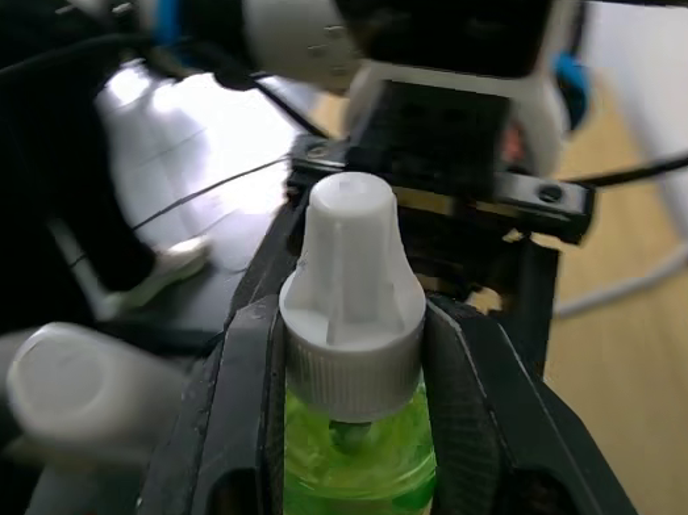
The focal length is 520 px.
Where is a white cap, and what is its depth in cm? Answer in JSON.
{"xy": [350, 294], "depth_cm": 8.5}
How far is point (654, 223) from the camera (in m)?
0.369
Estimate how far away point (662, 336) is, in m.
0.306
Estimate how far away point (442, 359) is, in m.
0.084
